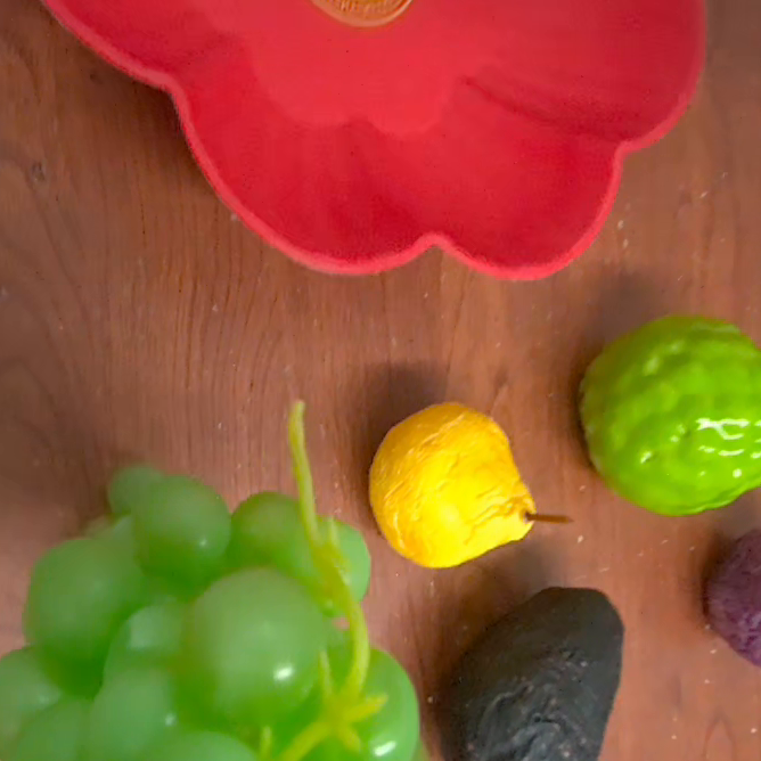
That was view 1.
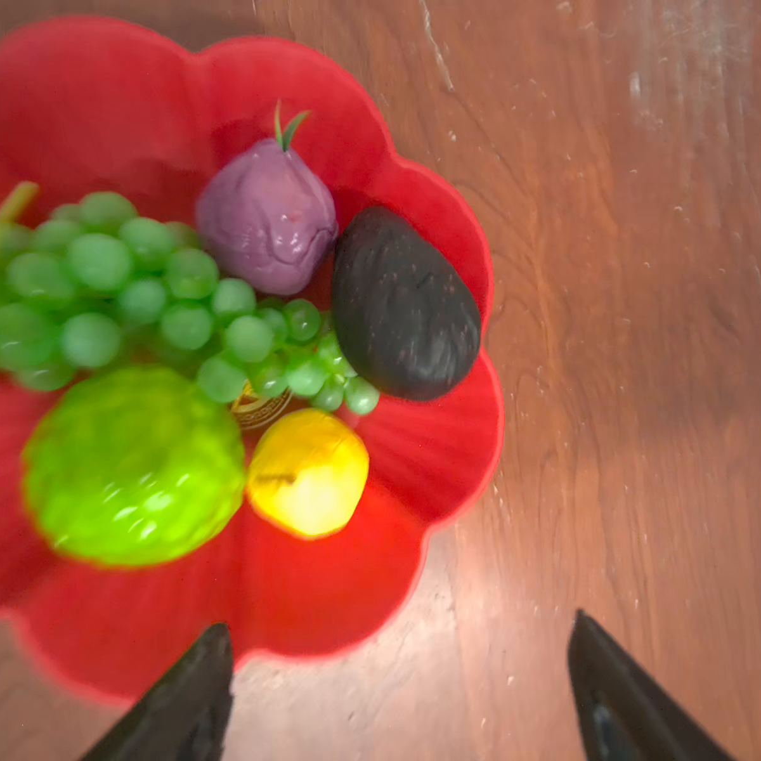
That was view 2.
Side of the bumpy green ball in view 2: left.
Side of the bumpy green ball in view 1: right.
